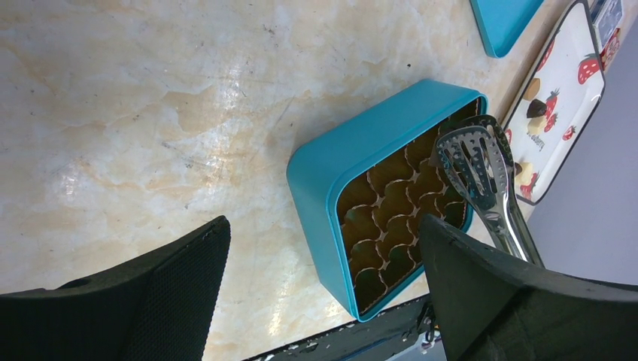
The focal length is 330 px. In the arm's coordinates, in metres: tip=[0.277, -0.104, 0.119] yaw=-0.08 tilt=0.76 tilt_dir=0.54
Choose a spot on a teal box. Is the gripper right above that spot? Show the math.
Teal box: at (338, 156)
Going straight down, the gripper lands at: (231, 154)
Offset right in the picture ≈ 0.065 m
Offset up in the picture ≈ -0.005 m
Picture right, in the arm's axes = (cos(yaw), sin(yaw)) = (cos(-0.08), sin(-0.08)) = (0.997, -0.080)
Picture up, in the arm's axes = (-sin(yaw), cos(yaw)) = (0.080, 0.997)
Move = offset right · picture right + offset up · picture up = 0.065 · (0.997, -0.080) + (-0.005) · (0.080, 0.997) = (0.064, -0.010) m
New position = tip + move = (0.277, -0.104) + (0.064, -0.010) = (0.341, -0.114) m
Length of the move = √(0.064² + (-0.010)²) = 0.065 m
Lined up (within 0.02 m)? 0.065 ≥ 0.02, so no
